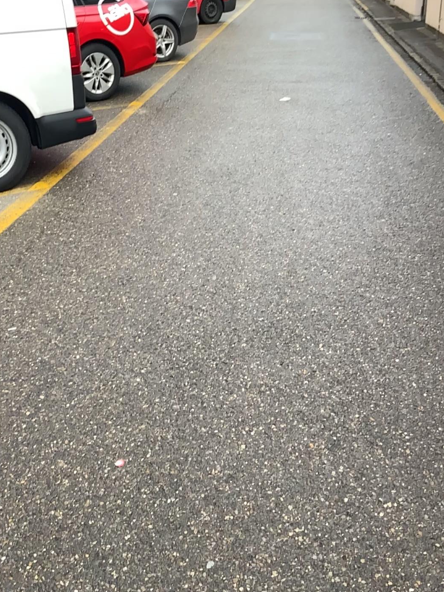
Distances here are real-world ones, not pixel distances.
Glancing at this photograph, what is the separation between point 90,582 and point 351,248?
2634 millimetres

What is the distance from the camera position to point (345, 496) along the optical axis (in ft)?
6.98

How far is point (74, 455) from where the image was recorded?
2291 millimetres

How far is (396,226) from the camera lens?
4.25m

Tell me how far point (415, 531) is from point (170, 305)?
1.65 m

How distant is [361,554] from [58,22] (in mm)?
4104

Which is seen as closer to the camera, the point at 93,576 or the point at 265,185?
the point at 93,576

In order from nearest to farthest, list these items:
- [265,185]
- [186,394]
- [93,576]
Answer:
[93,576], [186,394], [265,185]

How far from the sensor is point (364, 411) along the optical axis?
254 centimetres

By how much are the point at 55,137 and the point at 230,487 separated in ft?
11.6

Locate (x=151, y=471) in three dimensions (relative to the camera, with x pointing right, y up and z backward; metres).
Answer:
(-0.23, -0.58, -2.23)

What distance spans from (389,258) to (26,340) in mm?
2046

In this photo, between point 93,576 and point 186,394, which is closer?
point 93,576

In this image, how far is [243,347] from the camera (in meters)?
2.95

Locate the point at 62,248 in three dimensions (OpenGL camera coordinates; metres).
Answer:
(-0.93, 0.28, -3.92)

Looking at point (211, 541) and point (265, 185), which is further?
point (265, 185)

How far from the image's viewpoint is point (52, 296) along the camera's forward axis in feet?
11.0

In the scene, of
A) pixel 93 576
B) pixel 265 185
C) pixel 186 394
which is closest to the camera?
pixel 93 576

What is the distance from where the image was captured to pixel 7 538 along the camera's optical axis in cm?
195

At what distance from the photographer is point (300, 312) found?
3.25 meters

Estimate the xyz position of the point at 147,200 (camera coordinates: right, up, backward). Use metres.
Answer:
(-0.51, 0.65, -4.61)

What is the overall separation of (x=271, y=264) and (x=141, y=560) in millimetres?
2134

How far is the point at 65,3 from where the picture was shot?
4.70m
